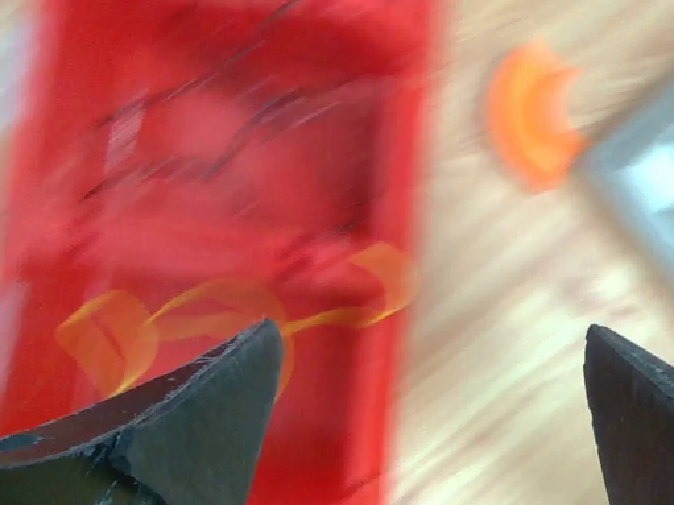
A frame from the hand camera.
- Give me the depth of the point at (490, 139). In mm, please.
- Maybe 334 mm.
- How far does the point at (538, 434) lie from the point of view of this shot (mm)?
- The camera is 321 mm from the point at (538, 434).
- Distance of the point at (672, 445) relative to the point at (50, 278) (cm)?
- I get 26.6 cm.
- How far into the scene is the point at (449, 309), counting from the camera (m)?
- The point at (449, 309) sits about 0.328 m away.
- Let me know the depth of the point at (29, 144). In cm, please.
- About 26.4 cm from the camera.
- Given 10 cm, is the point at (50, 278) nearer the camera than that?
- no
